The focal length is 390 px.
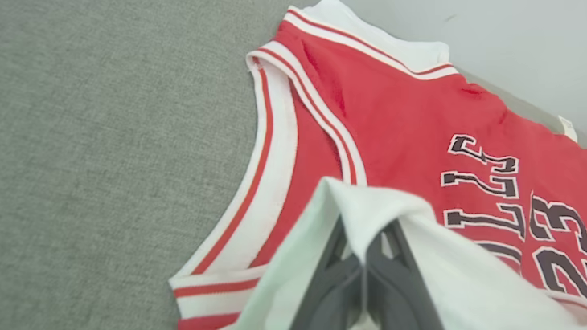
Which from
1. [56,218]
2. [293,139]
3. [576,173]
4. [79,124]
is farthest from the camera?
[576,173]

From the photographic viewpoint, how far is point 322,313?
7.0 cm

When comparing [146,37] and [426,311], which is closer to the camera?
[426,311]

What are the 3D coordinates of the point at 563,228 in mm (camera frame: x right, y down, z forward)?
(207, 48, 268)

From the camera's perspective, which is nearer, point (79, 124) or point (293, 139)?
point (79, 124)

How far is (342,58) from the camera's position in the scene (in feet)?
0.930

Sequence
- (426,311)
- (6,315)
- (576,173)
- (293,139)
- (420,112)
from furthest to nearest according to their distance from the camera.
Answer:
1. (576,173)
2. (420,112)
3. (293,139)
4. (6,315)
5. (426,311)

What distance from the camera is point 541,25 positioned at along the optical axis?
55.1cm

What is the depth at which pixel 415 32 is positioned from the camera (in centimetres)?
57.7

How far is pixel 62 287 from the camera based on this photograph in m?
0.146

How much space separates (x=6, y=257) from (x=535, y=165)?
0.348m

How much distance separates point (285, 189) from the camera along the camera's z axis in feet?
0.657

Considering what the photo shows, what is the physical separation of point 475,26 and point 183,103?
0.509m

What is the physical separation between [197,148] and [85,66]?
67 mm

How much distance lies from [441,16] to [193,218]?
1.704 feet

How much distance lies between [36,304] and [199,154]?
0.293 ft

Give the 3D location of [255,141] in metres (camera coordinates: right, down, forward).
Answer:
(-0.020, -0.012, 0.217)

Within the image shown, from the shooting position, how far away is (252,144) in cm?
21.5

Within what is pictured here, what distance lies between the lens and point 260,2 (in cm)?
32.7

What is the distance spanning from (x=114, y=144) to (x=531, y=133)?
0.335 metres

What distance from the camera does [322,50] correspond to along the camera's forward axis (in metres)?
0.277

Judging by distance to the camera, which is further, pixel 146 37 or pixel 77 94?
pixel 146 37

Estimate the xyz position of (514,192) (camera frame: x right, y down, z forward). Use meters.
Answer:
(0.163, 0.019, 0.265)
